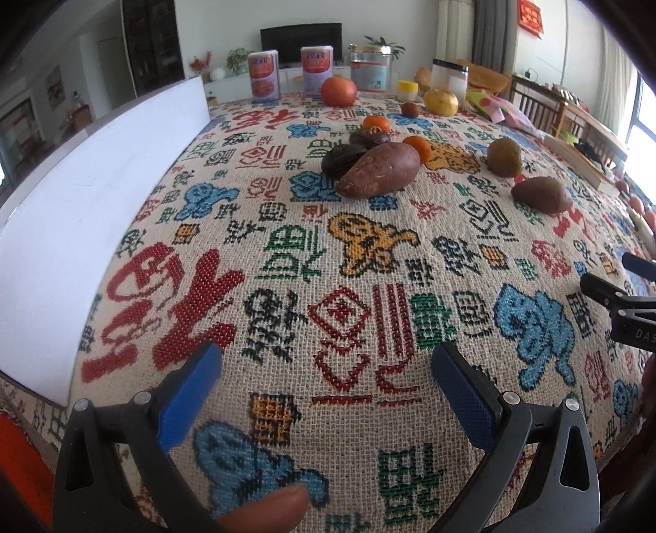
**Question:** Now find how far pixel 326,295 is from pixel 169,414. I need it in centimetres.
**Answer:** 9.6 cm

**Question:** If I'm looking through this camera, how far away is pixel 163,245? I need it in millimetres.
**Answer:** 165 mm

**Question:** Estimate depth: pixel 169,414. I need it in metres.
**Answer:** 0.058 m

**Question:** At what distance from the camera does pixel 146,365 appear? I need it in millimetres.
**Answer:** 106 mm

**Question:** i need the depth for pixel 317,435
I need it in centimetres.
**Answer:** 8.9 cm

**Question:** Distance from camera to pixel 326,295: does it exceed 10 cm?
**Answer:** Yes

